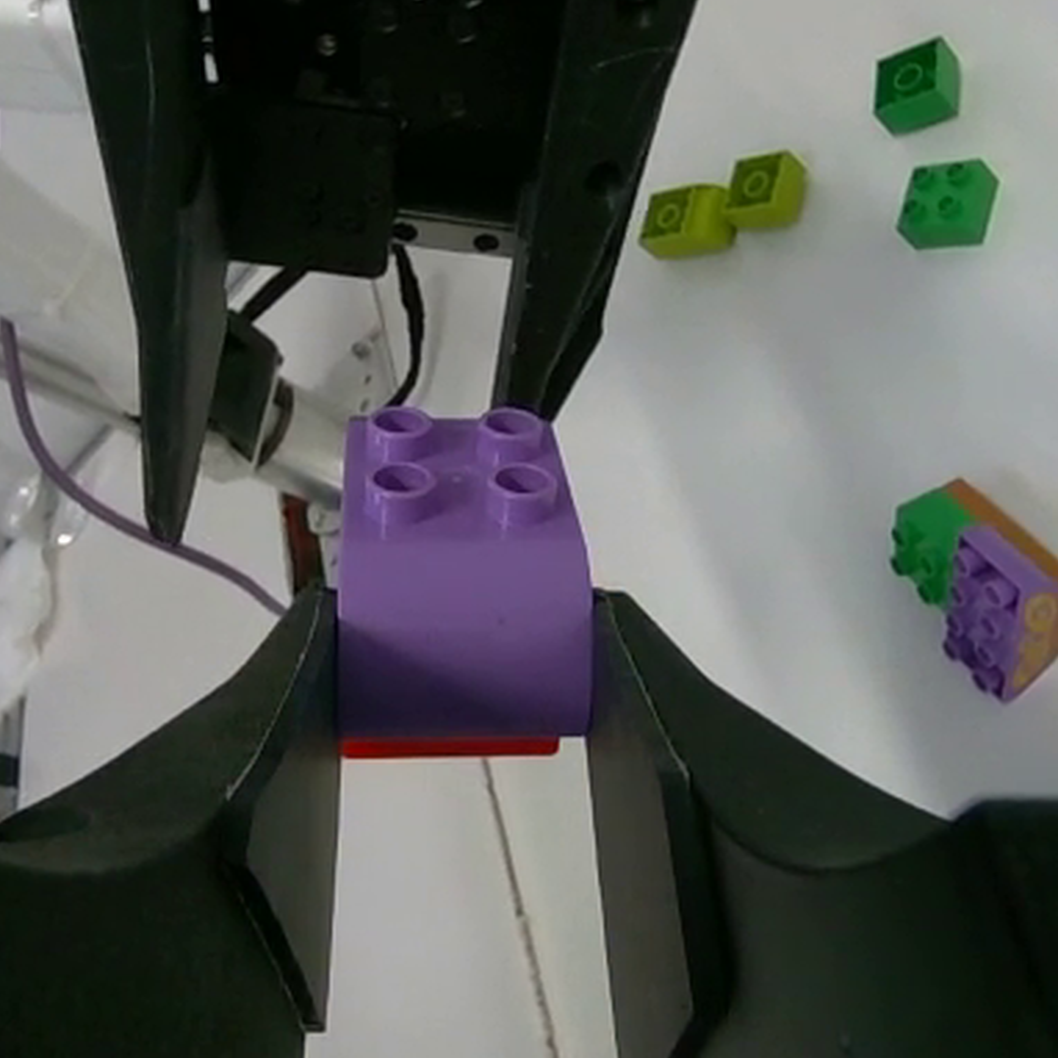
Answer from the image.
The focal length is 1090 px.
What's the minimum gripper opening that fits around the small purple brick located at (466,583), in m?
0.031 metres

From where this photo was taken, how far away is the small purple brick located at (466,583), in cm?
13.4 centimetres

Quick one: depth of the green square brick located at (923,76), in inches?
19.4 inches

